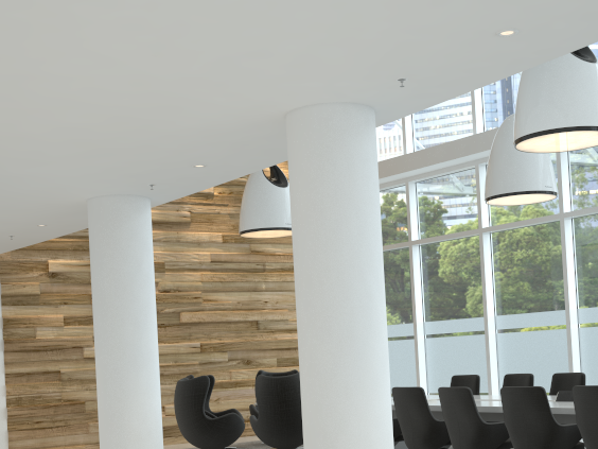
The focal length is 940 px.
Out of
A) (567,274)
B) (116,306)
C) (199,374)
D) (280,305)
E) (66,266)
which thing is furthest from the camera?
(280,305)

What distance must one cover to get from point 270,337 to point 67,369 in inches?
146

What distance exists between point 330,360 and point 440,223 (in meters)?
9.65

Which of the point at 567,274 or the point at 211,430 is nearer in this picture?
the point at 211,430

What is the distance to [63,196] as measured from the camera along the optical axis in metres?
9.81

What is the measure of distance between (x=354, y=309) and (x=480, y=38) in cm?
204

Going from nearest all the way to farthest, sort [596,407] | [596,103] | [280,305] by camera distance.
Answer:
[596,407], [596,103], [280,305]

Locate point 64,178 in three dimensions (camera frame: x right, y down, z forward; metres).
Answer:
(-2.17, -0.41, 8.91)

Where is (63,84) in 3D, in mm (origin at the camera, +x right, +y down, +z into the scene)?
(-1457, -854, 6017)

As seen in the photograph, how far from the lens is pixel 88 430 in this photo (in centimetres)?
1450

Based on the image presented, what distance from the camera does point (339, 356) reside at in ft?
21.3

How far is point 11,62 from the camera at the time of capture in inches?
219

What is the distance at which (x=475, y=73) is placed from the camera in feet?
20.4

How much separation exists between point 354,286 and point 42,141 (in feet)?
8.96

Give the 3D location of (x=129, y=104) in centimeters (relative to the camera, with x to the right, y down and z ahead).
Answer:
(-114, -80, 654)

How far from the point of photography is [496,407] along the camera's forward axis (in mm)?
8993

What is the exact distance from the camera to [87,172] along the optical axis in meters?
8.67

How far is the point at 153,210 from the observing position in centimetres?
1569

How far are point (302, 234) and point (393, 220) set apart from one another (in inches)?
400

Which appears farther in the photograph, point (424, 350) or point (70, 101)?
point (424, 350)

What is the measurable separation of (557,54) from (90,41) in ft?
9.13

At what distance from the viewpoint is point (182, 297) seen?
15693mm

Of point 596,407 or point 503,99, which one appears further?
point 503,99
